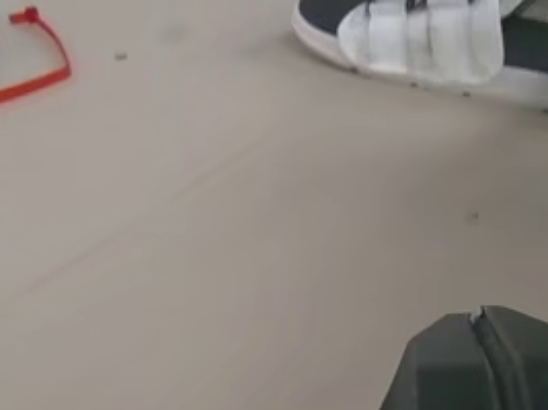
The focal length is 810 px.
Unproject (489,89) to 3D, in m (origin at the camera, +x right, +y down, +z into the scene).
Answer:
(0.121, -0.065, 0.447)

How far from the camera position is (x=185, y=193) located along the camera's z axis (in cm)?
39.4

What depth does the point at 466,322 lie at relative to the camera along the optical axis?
0.275 ft

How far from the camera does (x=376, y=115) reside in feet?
1.517

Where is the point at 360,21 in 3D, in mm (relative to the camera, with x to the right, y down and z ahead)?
(51, -105, 478)

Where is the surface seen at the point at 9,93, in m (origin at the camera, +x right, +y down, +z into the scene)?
(-0.145, -0.061, 0.492)

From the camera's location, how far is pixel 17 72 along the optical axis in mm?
534

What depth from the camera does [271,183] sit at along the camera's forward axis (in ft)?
1.304

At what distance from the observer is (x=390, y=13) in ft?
1.526

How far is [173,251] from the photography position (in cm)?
35.4

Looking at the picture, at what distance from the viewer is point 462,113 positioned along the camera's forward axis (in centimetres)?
45.8

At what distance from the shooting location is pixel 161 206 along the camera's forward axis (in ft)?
1.267
